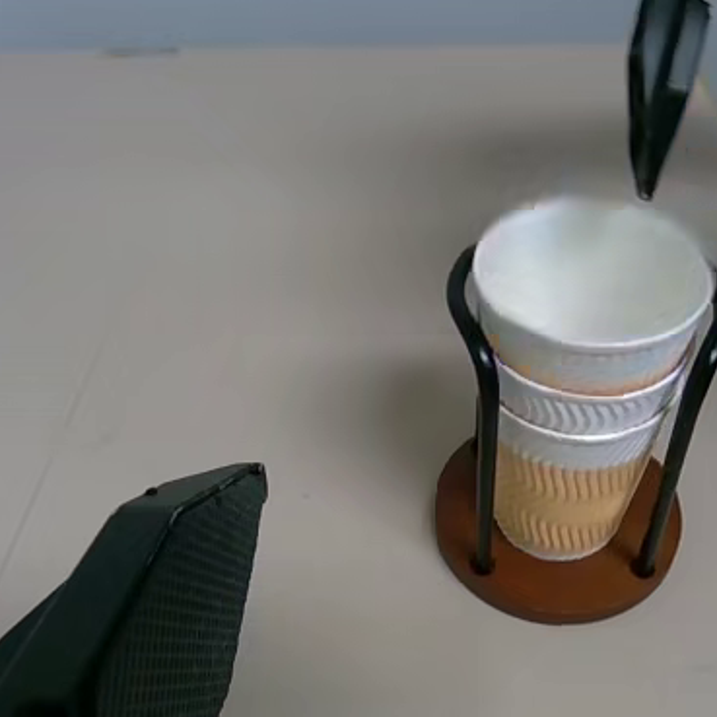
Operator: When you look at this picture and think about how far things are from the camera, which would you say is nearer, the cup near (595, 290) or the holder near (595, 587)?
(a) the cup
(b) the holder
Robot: (a)
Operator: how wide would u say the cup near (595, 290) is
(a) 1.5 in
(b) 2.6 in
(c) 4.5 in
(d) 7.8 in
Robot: (b)
